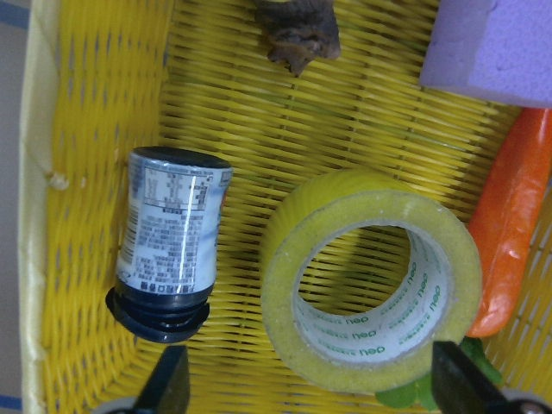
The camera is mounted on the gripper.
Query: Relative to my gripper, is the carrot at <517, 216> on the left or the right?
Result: Right.
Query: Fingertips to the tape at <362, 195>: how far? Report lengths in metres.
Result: About 0.072 metres.
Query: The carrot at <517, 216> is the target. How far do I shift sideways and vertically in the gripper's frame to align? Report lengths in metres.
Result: 0.120 metres to the right, then 0.047 metres up.
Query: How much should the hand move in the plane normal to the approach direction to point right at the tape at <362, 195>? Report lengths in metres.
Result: 0.026 metres to the right, then 0.061 metres up.
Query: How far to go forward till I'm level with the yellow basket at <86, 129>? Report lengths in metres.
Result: About 0.015 metres.
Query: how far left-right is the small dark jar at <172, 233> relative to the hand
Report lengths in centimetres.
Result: 5.9 centimetres to the left.
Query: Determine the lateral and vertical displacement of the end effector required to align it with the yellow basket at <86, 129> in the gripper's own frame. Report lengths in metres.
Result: 0.092 metres to the left, then 0.089 metres up.
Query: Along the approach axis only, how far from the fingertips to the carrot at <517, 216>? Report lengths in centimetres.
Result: About 6.7 centimetres.
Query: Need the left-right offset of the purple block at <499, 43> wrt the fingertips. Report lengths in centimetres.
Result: 8.0 centimetres to the right.
